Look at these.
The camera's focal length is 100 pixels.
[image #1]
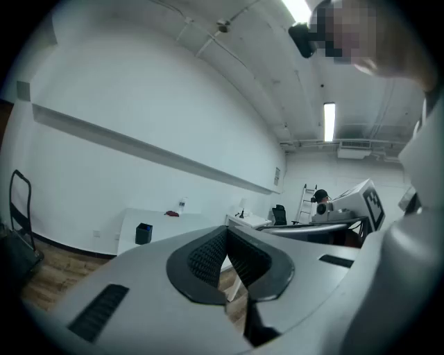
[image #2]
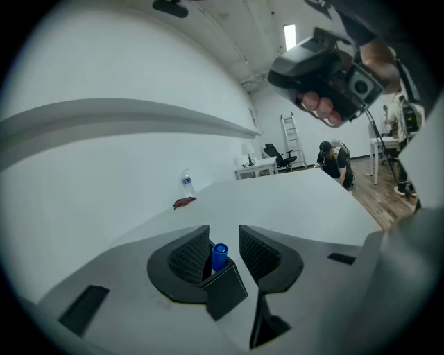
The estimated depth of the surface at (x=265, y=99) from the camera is 2713 millimeters.
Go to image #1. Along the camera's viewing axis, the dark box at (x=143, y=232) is 484 millimeters out.
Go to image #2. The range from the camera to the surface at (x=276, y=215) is 319 millimeters.
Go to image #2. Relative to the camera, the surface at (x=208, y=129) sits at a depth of 1050 millimeters.
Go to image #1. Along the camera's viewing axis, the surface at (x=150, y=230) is 527 millimeters out.
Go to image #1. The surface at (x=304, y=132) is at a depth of 2106 millimeters.
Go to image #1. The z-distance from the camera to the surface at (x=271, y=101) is 1431 millimeters.
